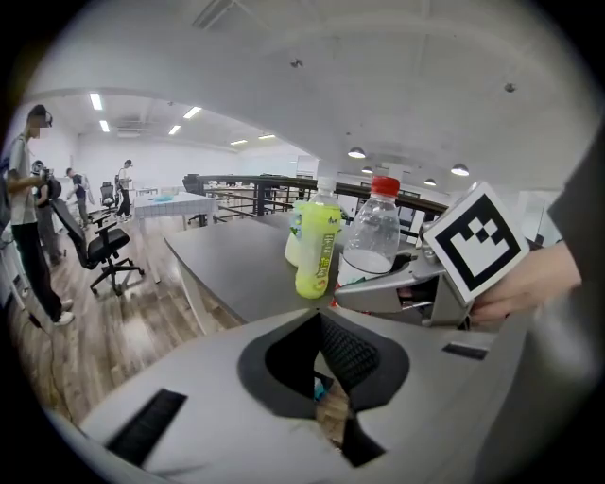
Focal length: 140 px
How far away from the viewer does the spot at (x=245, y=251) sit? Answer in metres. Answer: around 0.388 metres
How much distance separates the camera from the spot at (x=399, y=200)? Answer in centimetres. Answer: around 81.9 centimetres
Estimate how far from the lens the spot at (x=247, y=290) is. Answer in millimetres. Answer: around 252 millimetres
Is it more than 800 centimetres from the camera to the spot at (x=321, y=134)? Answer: no
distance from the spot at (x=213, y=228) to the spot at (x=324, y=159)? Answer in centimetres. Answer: around 500.6 centimetres
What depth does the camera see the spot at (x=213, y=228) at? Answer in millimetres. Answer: around 512 millimetres
